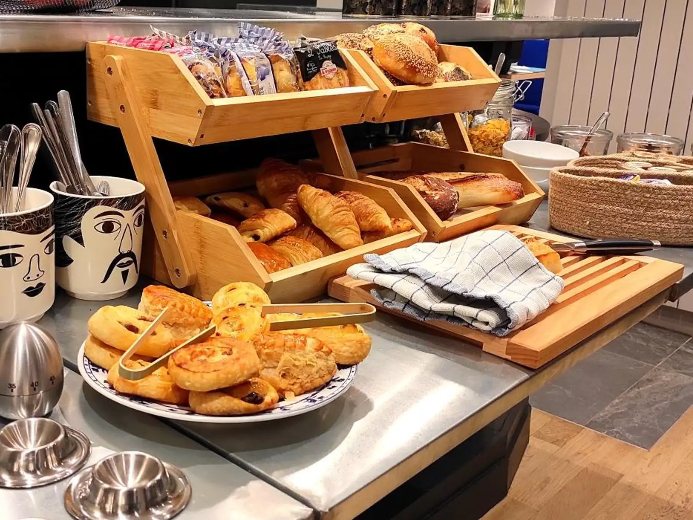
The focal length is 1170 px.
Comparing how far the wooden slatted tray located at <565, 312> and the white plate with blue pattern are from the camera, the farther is the wooden slatted tray.
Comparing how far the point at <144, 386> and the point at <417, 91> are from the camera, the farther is the point at <417, 91>.
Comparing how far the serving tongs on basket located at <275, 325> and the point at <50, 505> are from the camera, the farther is the serving tongs on basket located at <275, 325>.
